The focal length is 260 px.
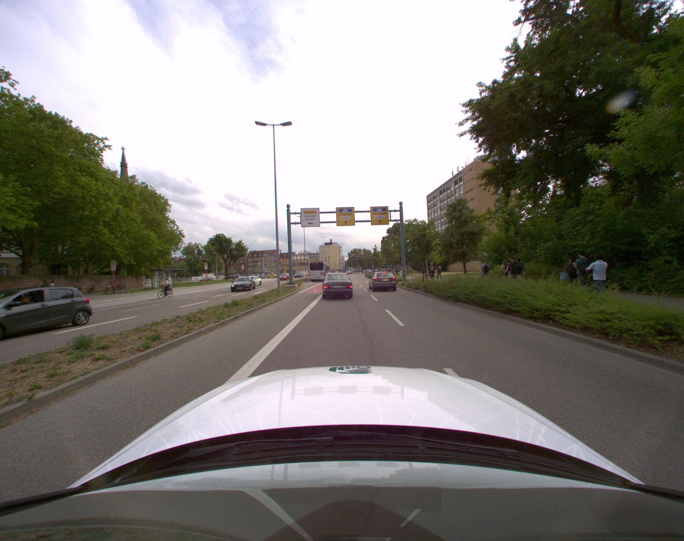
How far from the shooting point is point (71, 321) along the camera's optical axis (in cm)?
908

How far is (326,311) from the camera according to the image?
9498 millimetres

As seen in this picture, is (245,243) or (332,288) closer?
(332,288)

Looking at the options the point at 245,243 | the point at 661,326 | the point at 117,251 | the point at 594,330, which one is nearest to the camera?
the point at 661,326

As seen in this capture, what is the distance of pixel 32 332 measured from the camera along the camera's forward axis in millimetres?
7877

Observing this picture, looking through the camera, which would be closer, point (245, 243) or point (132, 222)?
point (132, 222)

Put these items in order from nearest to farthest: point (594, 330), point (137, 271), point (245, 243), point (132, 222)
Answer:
1. point (594, 330)
2. point (132, 222)
3. point (137, 271)
4. point (245, 243)

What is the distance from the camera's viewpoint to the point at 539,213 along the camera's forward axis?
2677 centimetres

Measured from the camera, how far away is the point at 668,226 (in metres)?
9.53

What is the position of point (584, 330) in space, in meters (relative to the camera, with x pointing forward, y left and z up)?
(5.29, -4.92, -1.25)

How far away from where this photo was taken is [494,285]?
8.50m

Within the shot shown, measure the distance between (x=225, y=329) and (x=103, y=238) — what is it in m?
29.8

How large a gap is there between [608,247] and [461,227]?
26959mm

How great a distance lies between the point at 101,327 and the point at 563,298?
13.5 m

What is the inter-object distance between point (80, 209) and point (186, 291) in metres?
12.9

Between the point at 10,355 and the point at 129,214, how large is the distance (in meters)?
28.3

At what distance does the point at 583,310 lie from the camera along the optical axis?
5.58 metres

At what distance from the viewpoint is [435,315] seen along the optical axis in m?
8.21

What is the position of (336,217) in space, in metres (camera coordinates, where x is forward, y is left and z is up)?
(24.01, 0.97, 4.81)

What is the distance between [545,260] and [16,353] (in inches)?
807

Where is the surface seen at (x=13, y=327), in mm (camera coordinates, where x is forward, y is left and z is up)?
(7478, 9730, -1698)

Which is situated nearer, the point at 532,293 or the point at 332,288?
the point at 532,293

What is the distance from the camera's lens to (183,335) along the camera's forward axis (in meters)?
5.89
